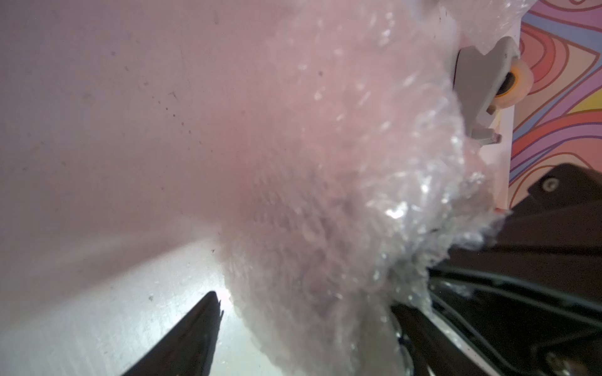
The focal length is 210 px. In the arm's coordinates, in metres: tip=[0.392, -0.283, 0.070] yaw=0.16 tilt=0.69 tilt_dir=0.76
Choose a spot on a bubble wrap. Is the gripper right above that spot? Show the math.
Bubble wrap: pixel (486, 18)
Spot straight below the gripper: (255, 259)
Gap right in the image ≈ 0.191 m
Gap up in the image ≈ 0.175 m
Image right, in the arm's axes = (cos(yaw), sin(yaw)) = (cos(0.16), sin(0.16)) = (0.987, 0.159)
Image up, in the arm's axes = (-sin(yaw), cos(yaw)) = (-0.159, 0.987)
Move = gap right × image right + gap up × image up = 0.191 × (0.987, 0.159) + 0.175 × (-0.159, 0.987) = (0.161, 0.203) m
Target = tip + move = (0.392, -0.283) + (0.161, 0.203) = (0.553, -0.080) m
Length of the move = √(0.161² + 0.203²) = 0.259 m
Lined up (within 0.02 m)? 0.259 ≥ 0.02, so no
